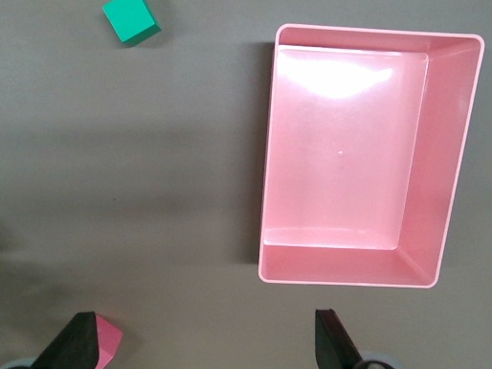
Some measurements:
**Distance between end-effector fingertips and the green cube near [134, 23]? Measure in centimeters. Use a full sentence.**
The gap from the gripper tips to the green cube near [134, 23] is around 39.8 cm.

